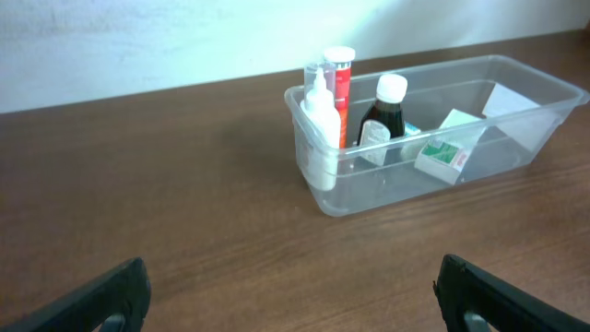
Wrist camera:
Which is nearer the gripper: the container seen at (454, 84), or the small bottle seen at (382, 123)?
Answer: The small bottle.
